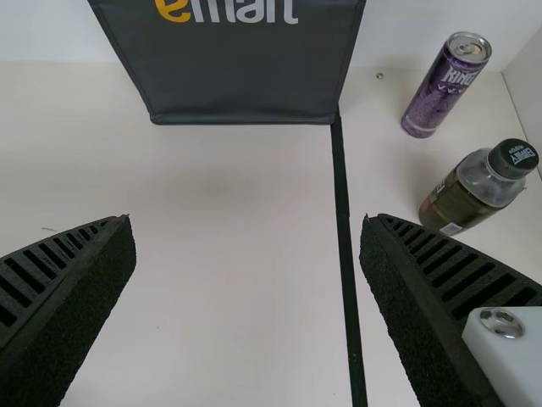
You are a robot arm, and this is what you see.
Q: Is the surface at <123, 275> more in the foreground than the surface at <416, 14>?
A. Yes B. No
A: A. Yes
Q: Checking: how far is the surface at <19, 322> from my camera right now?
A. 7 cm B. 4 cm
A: A. 7 cm
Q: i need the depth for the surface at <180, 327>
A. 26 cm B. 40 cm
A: B. 40 cm
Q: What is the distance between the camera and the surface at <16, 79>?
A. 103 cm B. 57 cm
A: B. 57 cm
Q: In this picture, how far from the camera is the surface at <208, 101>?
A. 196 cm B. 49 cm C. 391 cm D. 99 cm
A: B. 49 cm
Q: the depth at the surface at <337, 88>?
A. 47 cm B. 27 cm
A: A. 47 cm
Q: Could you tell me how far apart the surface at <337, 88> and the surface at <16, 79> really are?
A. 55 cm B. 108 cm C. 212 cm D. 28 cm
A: A. 55 cm
